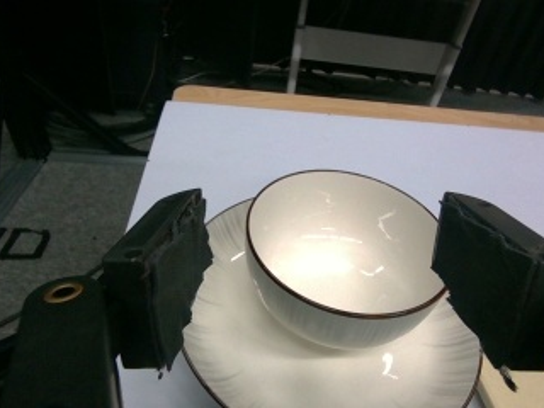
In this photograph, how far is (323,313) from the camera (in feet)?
0.515

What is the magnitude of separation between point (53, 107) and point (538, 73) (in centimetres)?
258.1

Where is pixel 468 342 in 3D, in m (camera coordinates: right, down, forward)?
(0.111, 0.078, 0.202)

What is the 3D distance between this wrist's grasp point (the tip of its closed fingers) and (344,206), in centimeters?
13.6

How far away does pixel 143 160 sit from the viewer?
138.3 cm

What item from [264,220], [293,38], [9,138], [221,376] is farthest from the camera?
[293,38]

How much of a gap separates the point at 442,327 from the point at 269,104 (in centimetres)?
38.3

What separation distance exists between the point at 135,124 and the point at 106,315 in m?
1.488

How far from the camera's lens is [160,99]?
1427 millimetres

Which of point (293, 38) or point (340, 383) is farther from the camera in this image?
point (293, 38)

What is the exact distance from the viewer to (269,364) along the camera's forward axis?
20.1cm

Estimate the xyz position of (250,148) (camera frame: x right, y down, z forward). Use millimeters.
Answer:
(-21, -57, 382)

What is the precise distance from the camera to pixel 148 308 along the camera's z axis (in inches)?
2.70

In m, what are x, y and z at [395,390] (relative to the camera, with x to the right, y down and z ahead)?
(0.066, 0.100, 0.194)

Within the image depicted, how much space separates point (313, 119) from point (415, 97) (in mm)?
1894

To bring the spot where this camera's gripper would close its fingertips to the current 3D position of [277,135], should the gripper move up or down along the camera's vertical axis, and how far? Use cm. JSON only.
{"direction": "up", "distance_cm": 8.4}

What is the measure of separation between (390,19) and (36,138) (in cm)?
165.7

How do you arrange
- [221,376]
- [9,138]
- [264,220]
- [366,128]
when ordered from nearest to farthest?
[221,376] → [264,220] → [366,128] → [9,138]

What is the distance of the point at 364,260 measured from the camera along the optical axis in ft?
0.800

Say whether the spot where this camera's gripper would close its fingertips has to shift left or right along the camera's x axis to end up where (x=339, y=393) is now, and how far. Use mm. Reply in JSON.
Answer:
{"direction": "right", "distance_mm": 21}

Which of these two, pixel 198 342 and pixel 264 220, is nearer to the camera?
pixel 198 342

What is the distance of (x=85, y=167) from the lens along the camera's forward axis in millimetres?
1313

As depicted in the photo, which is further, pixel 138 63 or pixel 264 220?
pixel 138 63

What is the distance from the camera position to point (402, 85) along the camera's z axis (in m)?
2.203

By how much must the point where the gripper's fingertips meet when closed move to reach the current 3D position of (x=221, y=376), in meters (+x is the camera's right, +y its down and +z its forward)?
(-0.039, 0.078, 0.071)

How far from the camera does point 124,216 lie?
45.56 inches
